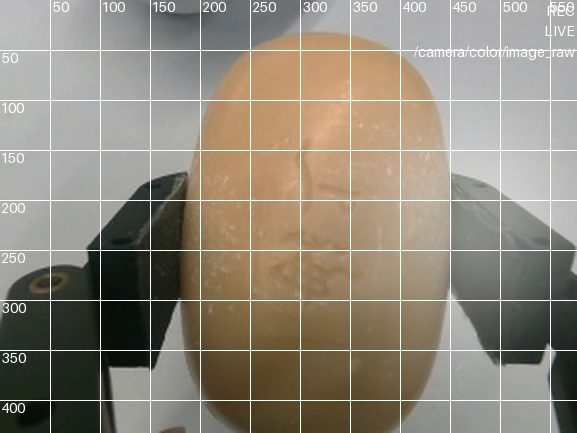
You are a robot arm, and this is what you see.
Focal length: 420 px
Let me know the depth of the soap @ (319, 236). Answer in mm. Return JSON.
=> {"answer_mm": 77}
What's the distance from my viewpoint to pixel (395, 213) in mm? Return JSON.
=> {"answer_mm": 81}
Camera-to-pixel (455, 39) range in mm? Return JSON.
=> {"answer_mm": 202}
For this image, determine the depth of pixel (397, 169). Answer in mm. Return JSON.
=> {"answer_mm": 82}
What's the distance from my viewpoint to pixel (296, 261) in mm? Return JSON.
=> {"answer_mm": 77}
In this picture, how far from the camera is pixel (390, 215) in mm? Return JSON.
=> {"answer_mm": 80}
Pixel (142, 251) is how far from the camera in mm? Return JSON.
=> {"answer_mm": 74}
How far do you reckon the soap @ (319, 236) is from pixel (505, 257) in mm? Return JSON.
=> {"answer_mm": 35}
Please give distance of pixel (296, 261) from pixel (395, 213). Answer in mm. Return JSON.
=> {"answer_mm": 22}
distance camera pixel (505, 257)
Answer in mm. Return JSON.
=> {"answer_mm": 77}
